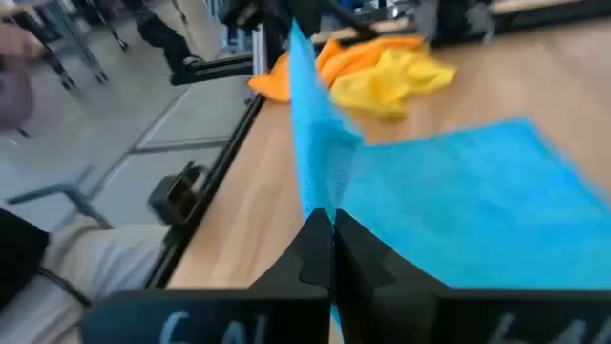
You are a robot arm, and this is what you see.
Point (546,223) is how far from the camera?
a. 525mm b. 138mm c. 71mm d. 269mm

d.

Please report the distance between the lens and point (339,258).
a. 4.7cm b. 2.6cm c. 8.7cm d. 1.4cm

c.

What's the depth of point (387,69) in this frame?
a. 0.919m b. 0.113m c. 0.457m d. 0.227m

c.

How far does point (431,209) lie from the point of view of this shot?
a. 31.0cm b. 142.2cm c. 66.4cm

a.

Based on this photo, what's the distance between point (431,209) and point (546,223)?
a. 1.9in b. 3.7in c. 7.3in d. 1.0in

b.

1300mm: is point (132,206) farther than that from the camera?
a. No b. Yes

b.

